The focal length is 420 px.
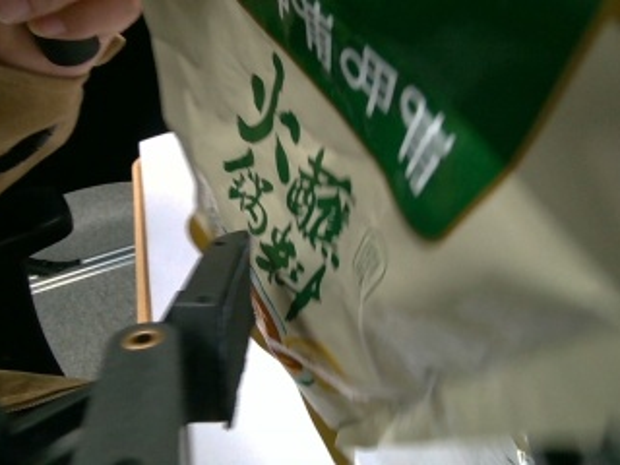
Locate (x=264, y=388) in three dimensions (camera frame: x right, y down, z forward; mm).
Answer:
(-25, 84, 225)

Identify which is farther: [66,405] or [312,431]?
[312,431]

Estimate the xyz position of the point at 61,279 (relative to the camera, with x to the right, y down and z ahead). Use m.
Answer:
(-0.750, 0.143, 1.244)

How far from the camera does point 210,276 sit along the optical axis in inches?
3.65

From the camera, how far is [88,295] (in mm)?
1189

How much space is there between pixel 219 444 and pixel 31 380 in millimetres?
203

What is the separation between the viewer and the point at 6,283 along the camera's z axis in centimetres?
32.6

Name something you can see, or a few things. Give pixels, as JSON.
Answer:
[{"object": "packet", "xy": [471, 241]}]

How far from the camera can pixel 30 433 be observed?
6.1 centimetres

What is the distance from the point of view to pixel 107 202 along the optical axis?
1510 millimetres

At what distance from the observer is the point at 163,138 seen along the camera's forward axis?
44.3 centimetres

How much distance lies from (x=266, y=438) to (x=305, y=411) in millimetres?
23

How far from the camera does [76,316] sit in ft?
3.728

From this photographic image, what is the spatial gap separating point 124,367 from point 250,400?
172 mm

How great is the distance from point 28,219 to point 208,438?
0.225 metres

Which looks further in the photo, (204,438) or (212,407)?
(204,438)

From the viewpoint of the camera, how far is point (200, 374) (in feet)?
0.256

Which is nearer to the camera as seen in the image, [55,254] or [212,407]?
[212,407]
